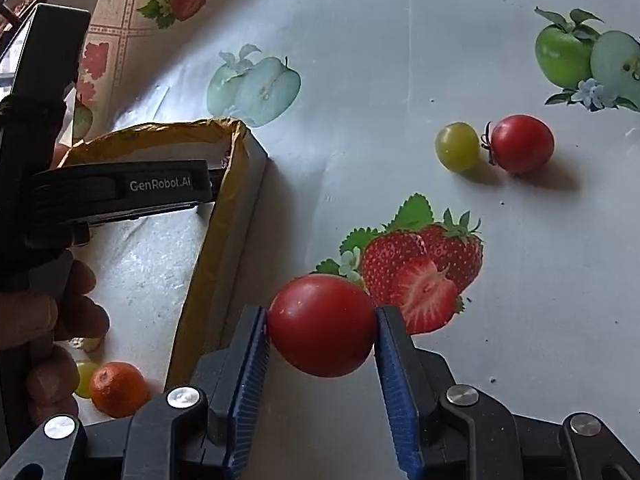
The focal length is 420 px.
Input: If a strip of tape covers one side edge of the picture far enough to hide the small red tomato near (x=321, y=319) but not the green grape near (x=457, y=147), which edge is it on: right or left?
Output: left
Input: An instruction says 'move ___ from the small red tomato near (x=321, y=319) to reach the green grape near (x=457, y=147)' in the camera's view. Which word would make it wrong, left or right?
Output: left
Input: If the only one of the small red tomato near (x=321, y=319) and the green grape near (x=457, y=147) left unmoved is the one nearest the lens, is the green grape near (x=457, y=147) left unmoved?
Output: no
